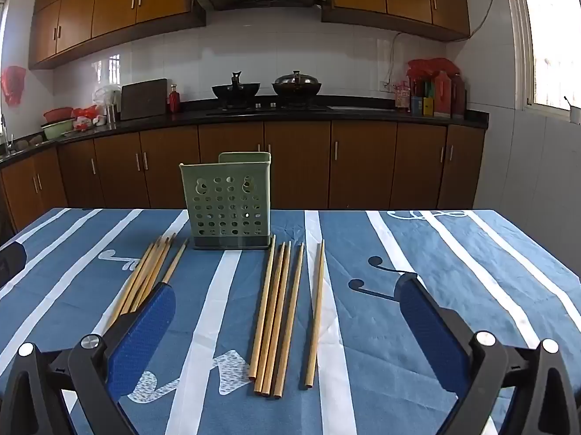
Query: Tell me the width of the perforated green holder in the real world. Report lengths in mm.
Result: Around 127 mm.
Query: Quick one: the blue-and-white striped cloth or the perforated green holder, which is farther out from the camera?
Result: The perforated green holder.
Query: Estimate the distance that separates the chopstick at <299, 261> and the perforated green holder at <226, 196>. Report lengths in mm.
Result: Around 143 mm.
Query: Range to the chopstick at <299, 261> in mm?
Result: Around 390 mm.
